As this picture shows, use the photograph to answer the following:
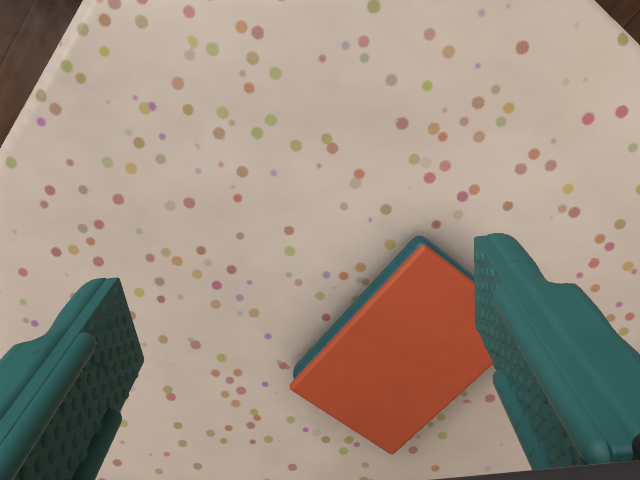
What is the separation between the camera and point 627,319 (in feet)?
1.442

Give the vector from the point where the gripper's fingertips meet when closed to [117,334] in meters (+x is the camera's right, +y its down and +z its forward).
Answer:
(-0.047, 0.008, -0.011)

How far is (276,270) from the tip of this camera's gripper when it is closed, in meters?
0.279

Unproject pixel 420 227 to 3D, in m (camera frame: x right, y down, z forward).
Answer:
(0.076, -0.009, 0.414)

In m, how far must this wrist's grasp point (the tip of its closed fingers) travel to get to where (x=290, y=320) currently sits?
0.299

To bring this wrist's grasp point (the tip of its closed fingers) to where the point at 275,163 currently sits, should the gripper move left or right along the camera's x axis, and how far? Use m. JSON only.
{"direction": "left", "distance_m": 0.027}

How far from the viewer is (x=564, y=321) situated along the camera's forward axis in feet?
0.340

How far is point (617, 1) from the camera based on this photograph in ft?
3.830

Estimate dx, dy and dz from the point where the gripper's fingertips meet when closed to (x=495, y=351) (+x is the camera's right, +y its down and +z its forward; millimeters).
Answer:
(48, 10, -20)

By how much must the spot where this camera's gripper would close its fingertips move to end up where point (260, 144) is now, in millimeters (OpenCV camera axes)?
(-37, -85, 240)

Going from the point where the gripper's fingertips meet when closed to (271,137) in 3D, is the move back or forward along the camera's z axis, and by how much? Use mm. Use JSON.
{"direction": "forward", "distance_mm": 238}

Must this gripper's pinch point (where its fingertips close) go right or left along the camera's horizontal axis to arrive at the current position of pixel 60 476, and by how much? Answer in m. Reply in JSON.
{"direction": "left", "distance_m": 0.046}

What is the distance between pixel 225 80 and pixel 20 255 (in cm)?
21.6

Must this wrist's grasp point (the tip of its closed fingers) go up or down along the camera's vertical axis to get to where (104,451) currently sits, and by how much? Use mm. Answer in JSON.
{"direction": "down", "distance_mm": 31}

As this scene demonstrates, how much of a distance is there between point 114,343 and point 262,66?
0.272 metres

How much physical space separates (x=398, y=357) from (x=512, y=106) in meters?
0.200

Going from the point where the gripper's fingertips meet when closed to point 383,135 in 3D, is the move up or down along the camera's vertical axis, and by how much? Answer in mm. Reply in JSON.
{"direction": "up", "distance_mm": 91}

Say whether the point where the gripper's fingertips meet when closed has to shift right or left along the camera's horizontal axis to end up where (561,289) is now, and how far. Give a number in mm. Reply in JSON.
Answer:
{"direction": "right", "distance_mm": 55}

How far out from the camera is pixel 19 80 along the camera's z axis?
49.61 inches

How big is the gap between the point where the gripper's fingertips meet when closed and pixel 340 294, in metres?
0.287
